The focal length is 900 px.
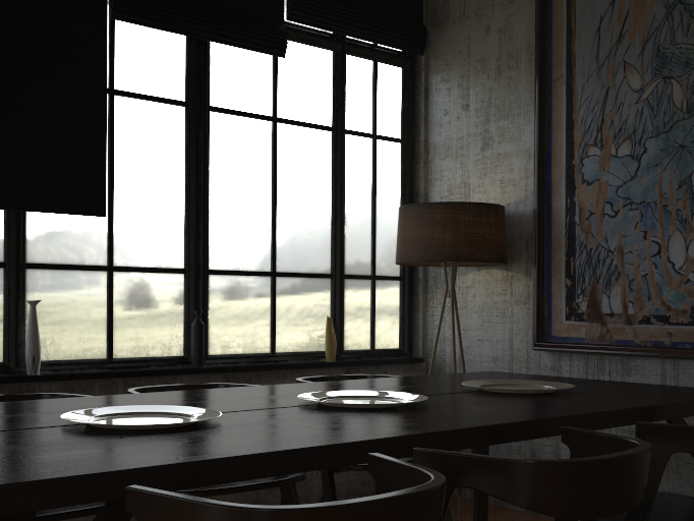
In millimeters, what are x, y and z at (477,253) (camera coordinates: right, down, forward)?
(833, -40, 5784)

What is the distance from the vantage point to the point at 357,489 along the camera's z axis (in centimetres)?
634

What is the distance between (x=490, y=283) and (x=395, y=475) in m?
4.17

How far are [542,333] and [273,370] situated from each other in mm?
1810

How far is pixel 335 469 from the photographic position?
4.54 m

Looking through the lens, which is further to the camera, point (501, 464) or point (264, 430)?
point (264, 430)

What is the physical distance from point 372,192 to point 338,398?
3113 millimetres

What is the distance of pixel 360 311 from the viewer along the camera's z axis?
6.55m

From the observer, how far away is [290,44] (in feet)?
20.4

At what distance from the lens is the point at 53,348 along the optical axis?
198 inches

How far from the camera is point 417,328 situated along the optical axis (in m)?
6.85

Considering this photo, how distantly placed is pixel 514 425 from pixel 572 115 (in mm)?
3290

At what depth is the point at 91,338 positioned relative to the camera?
17.0 ft

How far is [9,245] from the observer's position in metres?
4.87

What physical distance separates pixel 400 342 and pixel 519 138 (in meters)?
1.73

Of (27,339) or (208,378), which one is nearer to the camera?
(27,339)

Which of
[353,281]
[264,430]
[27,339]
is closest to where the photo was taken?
[264,430]

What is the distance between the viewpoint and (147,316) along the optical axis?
17.8ft

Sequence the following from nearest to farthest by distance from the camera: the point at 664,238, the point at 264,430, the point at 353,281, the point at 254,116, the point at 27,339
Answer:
the point at 264,430
the point at 27,339
the point at 664,238
the point at 254,116
the point at 353,281

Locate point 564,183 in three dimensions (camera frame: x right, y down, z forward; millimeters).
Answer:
(1400, -492, 5890)

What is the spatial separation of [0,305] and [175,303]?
1.08 m

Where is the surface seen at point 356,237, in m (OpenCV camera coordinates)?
(0.07, -0.16, 6.55)

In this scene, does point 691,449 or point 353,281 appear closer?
point 691,449
